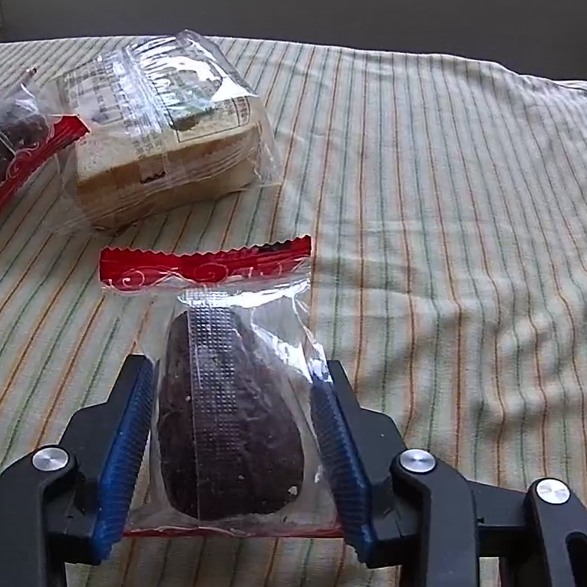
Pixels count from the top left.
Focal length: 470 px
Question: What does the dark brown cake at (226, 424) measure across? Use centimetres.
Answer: Somewhere near 2.8 centimetres.

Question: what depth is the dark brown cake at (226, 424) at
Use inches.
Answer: Somewhere near 3.7 inches.

